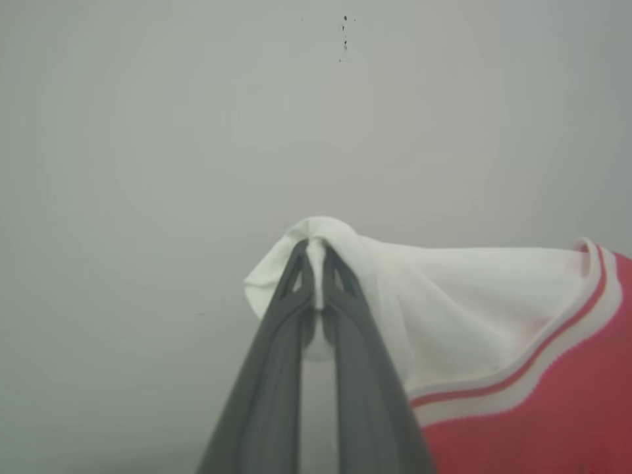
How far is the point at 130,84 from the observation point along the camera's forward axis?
409 mm

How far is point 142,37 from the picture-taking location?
1.271 feet

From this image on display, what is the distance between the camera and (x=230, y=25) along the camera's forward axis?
0.40 m

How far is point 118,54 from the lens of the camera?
1.283 ft

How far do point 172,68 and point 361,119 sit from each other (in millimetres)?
254

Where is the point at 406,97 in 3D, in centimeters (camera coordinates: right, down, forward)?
(13.1, -20.3, 45.4)

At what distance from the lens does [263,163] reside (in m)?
0.46

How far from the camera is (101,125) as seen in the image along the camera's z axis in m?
0.41

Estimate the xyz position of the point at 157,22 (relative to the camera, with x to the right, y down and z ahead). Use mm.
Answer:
(-194, -262, 384)

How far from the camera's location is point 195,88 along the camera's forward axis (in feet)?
1.36

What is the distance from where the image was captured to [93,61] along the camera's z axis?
0.39 metres

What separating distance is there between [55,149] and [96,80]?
0.10 metres

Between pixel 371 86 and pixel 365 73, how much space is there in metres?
0.02

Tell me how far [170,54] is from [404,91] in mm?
314

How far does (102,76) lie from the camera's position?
39.4 centimetres

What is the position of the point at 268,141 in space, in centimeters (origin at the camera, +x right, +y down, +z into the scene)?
(-6.5, -13.5, 45.0)
